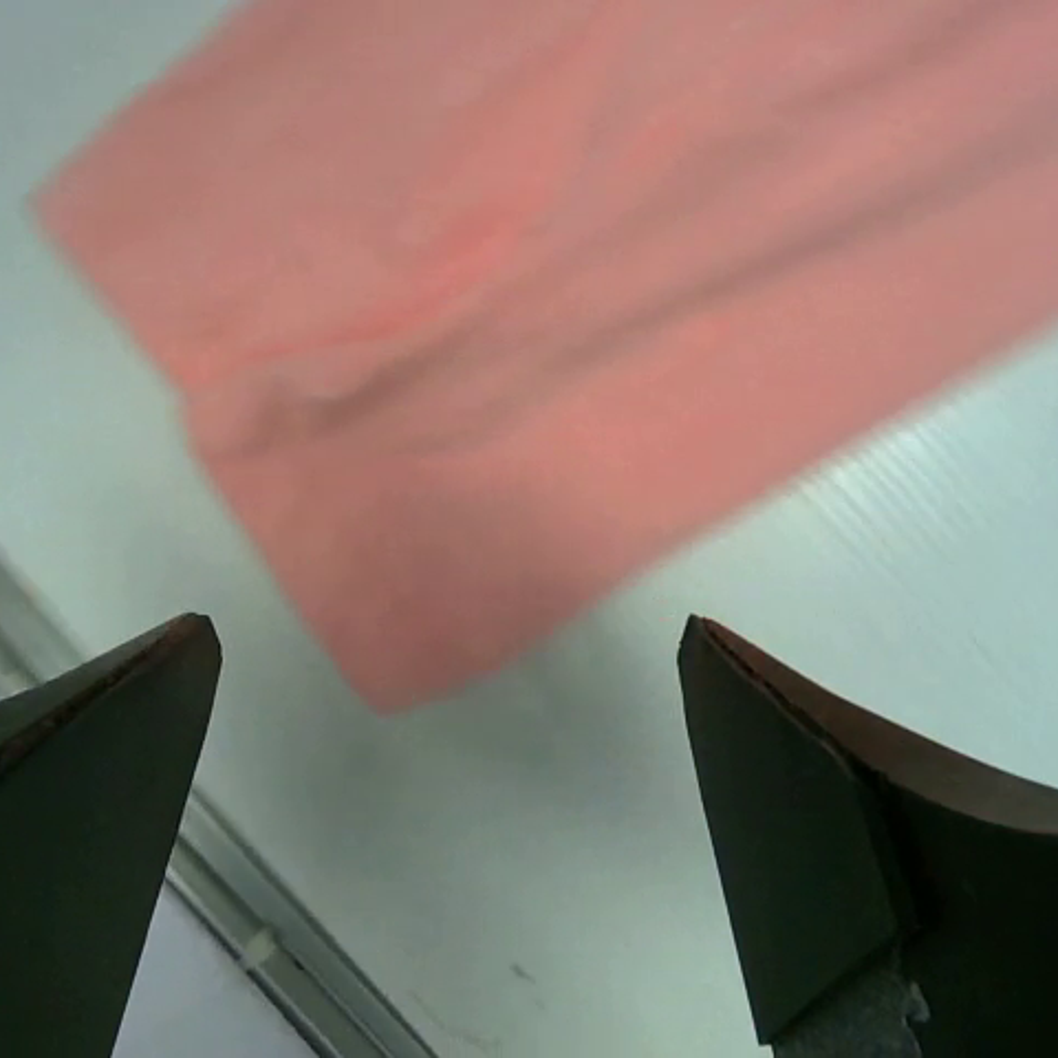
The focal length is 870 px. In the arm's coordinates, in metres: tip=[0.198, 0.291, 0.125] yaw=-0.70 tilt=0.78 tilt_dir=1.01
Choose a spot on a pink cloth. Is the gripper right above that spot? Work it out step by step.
Pink cloth: at (505, 285)
Spot straight below the gripper: (513, 555)
Error right in the picture ≈ -0.003 m
Error up in the picture ≈ 0.078 m
Picture right, in the arm's axes = (cos(yaw), sin(yaw)) = (cos(-0.70), sin(-0.70)) = (0.765, -0.644)
Picture up, in the arm's axes = (-sin(yaw), cos(yaw)) = (0.644, 0.765)
Move = error right × picture right + error up × picture up = -0.003 × (0.765, -0.644) + 0.078 × (0.644, 0.765) = (0.048, 0.062) m
New position = tip + move = (0.198, 0.291) + (0.048, 0.062) = (0.246, 0.353) m
Length of the move = √(0.048² + 0.062²) = 0.078 m
Lined up (within 0.02 m)? 0.078 ≥ 0.02, so no
